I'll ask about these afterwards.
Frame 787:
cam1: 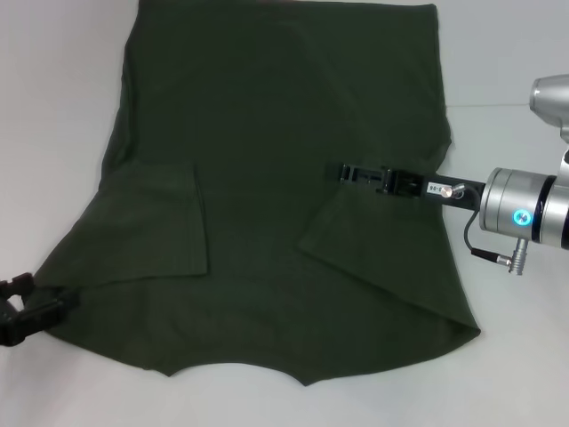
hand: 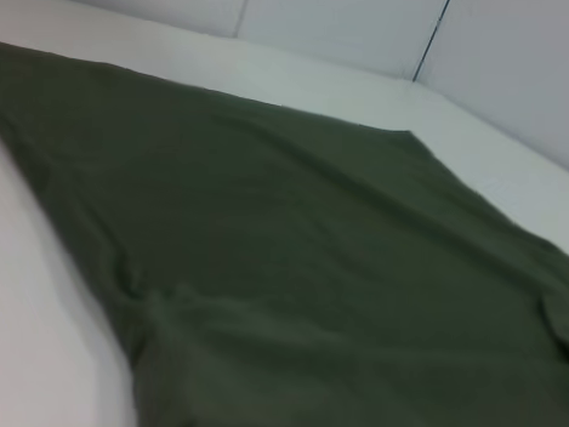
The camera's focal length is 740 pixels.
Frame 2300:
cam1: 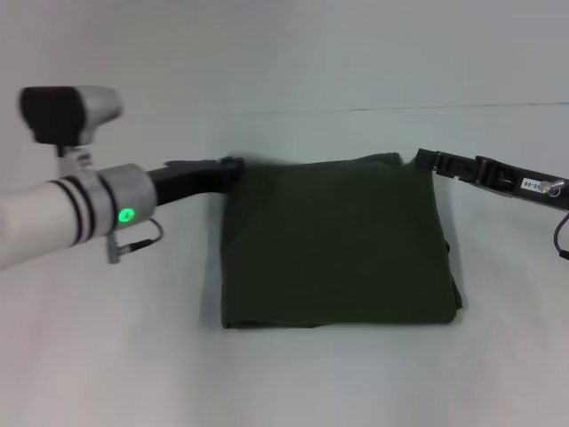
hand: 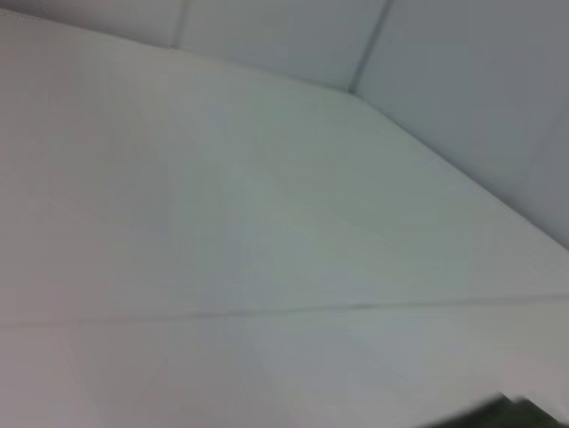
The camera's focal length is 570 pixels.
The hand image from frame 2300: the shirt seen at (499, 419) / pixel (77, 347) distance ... 26.2cm.
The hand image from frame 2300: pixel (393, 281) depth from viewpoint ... 50.2cm.
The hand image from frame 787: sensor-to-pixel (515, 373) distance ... 44.9cm.
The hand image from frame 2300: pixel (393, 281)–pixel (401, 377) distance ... 13.0cm.
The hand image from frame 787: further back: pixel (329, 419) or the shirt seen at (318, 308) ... The shirt seen at (318, 308).
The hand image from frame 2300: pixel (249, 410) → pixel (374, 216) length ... 35.0cm.
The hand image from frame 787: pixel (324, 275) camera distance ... 48.7cm.
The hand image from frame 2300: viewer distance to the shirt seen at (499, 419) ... 36.9cm.
